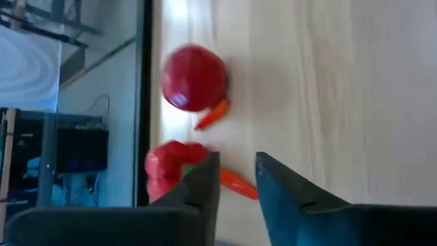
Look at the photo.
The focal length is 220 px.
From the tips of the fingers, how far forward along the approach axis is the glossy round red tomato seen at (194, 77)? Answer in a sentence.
The remaining forward travel before the fingers are even with the glossy round red tomato seen at (194, 77) is 10.8 centimetres.
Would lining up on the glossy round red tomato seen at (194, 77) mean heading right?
no
